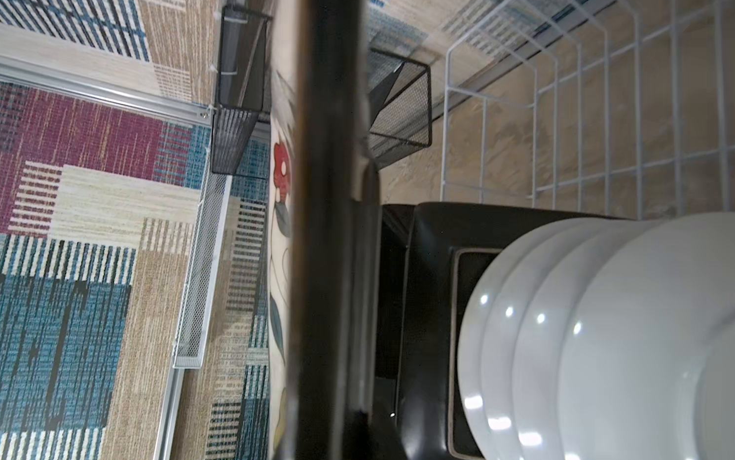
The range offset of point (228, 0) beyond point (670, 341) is 206 millimeters.
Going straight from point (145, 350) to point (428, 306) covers 665 millimeters.
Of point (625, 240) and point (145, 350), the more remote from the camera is point (145, 350).
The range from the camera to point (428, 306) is 255 millimeters.
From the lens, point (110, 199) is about 645 millimeters away.
